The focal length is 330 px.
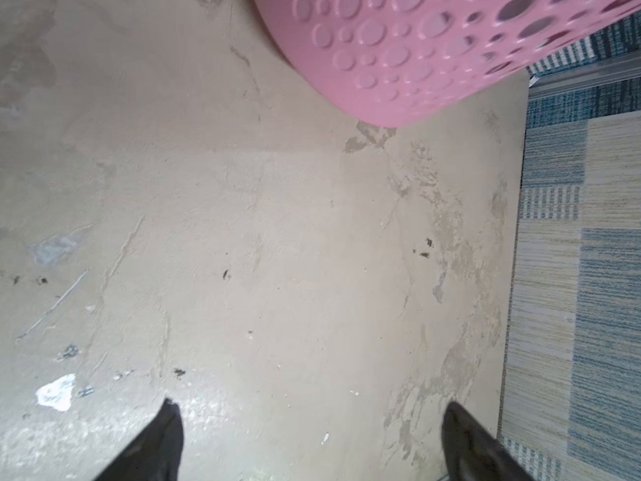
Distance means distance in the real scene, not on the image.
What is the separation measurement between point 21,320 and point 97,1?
0.531 ft

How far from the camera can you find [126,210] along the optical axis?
0.621ft

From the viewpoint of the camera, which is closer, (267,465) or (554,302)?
(267,465)

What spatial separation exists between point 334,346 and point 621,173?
0.657 m

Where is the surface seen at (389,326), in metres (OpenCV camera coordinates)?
(0.078, 0.091, 0.383)

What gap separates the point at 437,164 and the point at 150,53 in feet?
1.188

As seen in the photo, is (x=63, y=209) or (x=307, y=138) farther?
(x=307, y=138)

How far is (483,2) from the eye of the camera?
16.6cm

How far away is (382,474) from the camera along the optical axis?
1.266 feet

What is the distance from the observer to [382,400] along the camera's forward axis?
38.0cm

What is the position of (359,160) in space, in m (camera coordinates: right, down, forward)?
(0.039, -0.077, 0.332)

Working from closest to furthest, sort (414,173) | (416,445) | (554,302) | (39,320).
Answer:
(39,320)
(414,173)
(416,445)
(554,302)

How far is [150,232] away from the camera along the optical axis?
7.84 inches

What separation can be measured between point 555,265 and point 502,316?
0.152m

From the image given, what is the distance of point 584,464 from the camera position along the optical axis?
23.60 inches

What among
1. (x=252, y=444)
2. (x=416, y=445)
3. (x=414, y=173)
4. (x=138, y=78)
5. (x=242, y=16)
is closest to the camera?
(x=138, y=78)

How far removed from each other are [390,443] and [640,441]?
0.472 m

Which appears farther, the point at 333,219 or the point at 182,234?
the point at 333,219

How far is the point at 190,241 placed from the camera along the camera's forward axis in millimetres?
216

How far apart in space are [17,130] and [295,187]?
175 millimetres

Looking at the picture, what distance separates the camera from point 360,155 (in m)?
0.334

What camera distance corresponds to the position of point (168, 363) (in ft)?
0.694

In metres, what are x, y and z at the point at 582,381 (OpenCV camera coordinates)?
(0.474, 0.238, 0.617)
